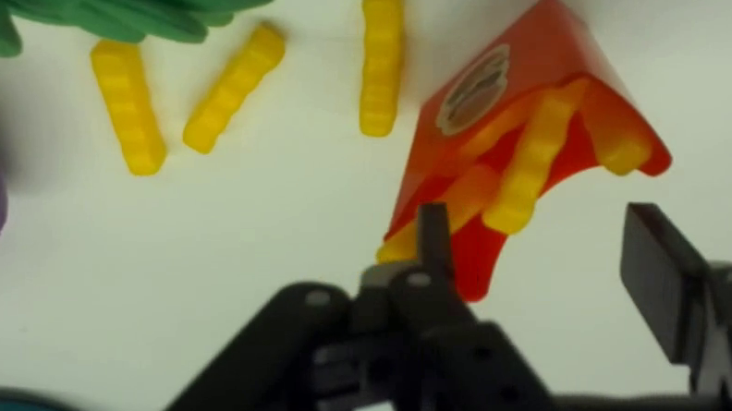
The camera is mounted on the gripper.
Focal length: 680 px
Question: Is it point <468, 271> or point <225, 373> that's farther from the camera?
Answer: point <468, 271>

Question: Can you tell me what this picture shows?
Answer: A black robot gripper is close to a red container and some yellow crinkle-cut toy fries on a white surface, with part of a green object at the top edge.

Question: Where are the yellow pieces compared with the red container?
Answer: Some are inside the red container, and three others lie on the white surface to its left.

Question: The red pack at <550, 45> — depth in centimeters?
Answer: 18.0

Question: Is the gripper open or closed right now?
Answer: It's open.

